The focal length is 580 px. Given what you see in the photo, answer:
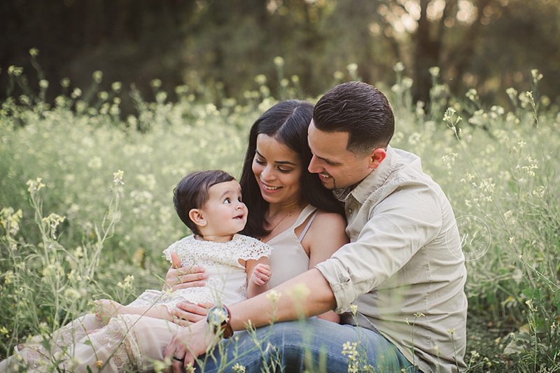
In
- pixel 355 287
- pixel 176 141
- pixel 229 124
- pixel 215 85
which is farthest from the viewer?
pixel 215 85

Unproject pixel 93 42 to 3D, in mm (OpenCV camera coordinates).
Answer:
(-4935, -3815, 15242)

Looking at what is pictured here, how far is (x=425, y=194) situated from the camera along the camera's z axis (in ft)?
7.80

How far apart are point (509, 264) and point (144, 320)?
2.23 m

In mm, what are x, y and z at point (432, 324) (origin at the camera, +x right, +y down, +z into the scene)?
(647, 583, 2438)

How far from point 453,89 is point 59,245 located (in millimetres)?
13308

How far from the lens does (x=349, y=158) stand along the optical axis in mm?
2521

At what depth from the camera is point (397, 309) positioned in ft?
7.89

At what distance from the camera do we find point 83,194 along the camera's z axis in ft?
16.2

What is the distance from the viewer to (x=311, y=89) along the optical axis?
12.6 m

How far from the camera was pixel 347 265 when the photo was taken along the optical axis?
2.15 metres

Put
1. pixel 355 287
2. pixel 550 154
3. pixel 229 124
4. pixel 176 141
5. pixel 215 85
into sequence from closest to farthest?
pixel 355 287
pixel 550 154
pixel 176 141
pixel 229 124
pixel 215 85

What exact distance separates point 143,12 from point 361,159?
1388 cm

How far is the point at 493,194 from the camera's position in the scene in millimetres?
2891

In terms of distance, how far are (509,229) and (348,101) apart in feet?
3.97

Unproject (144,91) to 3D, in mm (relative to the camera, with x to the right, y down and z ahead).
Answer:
(-3361, -2362, 14297)

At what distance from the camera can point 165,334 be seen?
2377mm

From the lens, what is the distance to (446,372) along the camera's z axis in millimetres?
2484

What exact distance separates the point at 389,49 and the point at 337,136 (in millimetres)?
12576

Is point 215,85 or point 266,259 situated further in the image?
point 215,85

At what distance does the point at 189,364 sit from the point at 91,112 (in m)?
5.07

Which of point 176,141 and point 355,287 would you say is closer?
point 355,287
